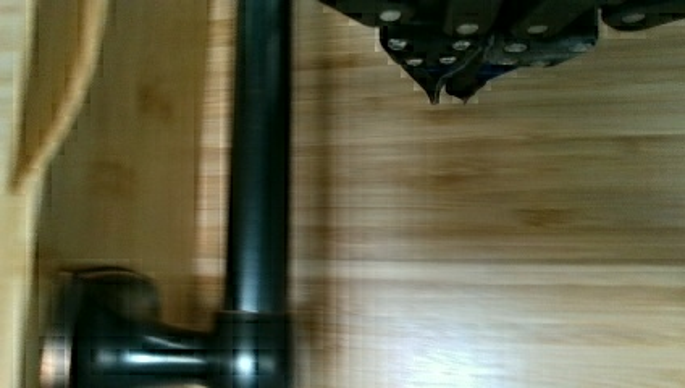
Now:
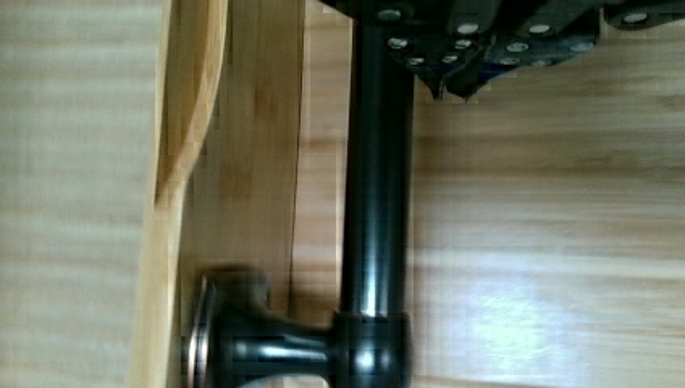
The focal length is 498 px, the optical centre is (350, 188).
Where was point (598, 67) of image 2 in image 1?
[372, 85]
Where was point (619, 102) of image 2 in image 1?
[390, 117]
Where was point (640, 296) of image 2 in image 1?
[405, 297]
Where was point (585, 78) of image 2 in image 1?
[361, 95]
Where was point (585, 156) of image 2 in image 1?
[360, 166]
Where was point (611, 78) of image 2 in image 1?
[383, 95]
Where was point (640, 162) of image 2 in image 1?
[406, 171]
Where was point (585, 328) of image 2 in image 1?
[357, 331]
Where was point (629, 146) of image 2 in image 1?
[397, 156]
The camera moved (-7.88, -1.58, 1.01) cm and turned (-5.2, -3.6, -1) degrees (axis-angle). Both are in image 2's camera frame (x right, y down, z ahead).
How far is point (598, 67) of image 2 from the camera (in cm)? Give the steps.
In image 1: (372, 85)
Lens distortion: small
With the camera's turn undone = (372, 85) rotated by (5.2, 3.6, 1) degrees = (407, 37)
Shift in x = 407 - 598 = -191 px
Pixels from centre = 407 - 350 = 57 px
Depth = (focal length * move right - pixels from centre * move ahead) / shift = (498 * (-7.88) - 57 * 1.01) / (-191) = (-3924.24 - 57.57) / (-191) = -3981.81 / (-191) = 20.8 cm
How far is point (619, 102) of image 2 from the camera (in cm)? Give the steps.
In image 1: (390, 117)
Lens distortion: small
With the camera's turn undone = (390, 117) rotated by (5.2, 3.6, 1) degrees = (424, 70)
Shift in x = 424 - 619 = -195 px
Pixels from centre = 424 - 350 = 74 px
Depth = (focal length * move right - pixels from centre * move ahead) / shift = (498 * (-7.88) - 74 * 1.01) / (-195) = (-3924.24 - 74.74) / (-195) = -3998.98 / (-195) = 20.5 cm
